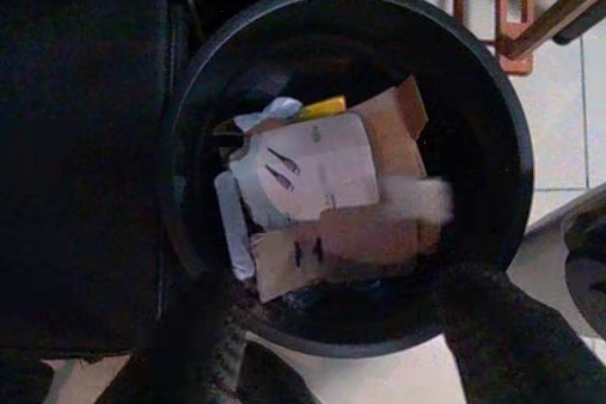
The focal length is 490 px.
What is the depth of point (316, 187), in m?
0.410
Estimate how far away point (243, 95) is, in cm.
40.0
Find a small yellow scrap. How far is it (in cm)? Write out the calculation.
Location: (319, 108)
Edge pixels: (296, 115), (345, 102)
Apparent size = √((345 − 296)² + (115 − 102)²) = 51 px
True size ≈ 4.6 cm
Distance from the camera = focal length × true size ÷ apparent size = 490 × 4.6 ÷ 51 = 44.2 cm
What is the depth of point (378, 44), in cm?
38.3
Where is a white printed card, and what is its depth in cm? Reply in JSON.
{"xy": [319, 163], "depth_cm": 41.0}
